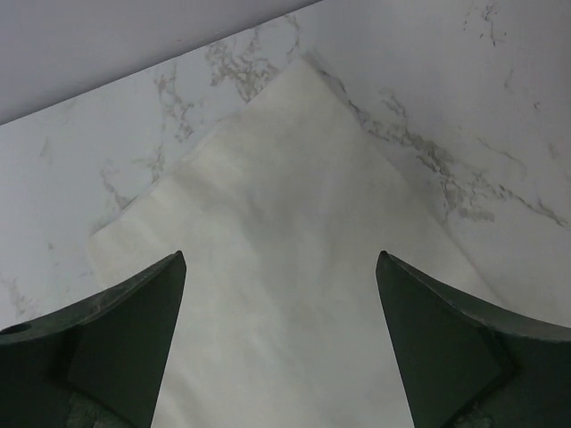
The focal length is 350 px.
(1) Please report the distance between the lens and pixel 291,365. (Unit: inches) Leave out the unit.
Solution: 7.6
(2) What's the depth to pixel 113,356? (Unit: inches) Leave out the unit.
Solution: 3.5
(3) So how far away from us is pixel 24,200 in this picture? (Unit: inches) Leave out the unit.
Solution: 9.5
(4) How far is pixel 244,95 located from pixel 418,151? (Unit: inches) Leave out the unit.
Solution: 3.8
(5) Depth estimate for pixel 118,168, please. (Unit: inches) Leave out the unit.
Solution: 8.6
